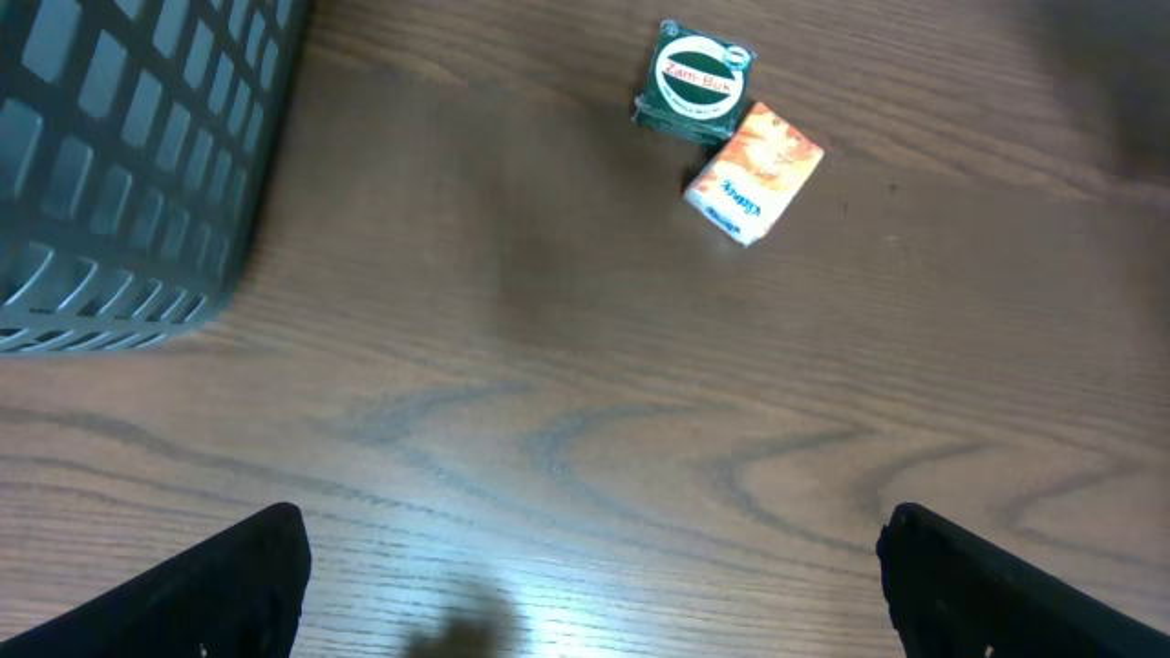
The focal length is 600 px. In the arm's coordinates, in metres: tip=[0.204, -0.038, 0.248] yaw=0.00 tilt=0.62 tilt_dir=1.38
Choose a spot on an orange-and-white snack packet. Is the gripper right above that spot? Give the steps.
Orange-and-white snack packet: pixel (741, 192)
Spot straight below the gripper: (527, 453)
Error right in the picture ≈ 0.122 m
Error up in the picture ≈ 0.154 m
Picture right, in the arm's axes = (cos(yaw), sin(yaw)) = (cos(0.00), sin(0.00)) = (1.000, 0.000)
Picture up, in the arm's axes = (-sin(yaw), cos(yaw)) = (0.000, 1.000)
Move = error right * picture right + error up * picture up = 0.122 * (1.000, 0.000) + 0.154 * (0.000, 1.000) = (0.122, 0.154) m
Goal = tip + move = (0.204, -0.038) + (0.122, 0.154) = (0.326, 0.116) m
Distance to move = sqrt(0.122^2 + 0.154^2) = 0.196 m
Lined up (within 0.02 m)? 0.196 >= 0.02, so no
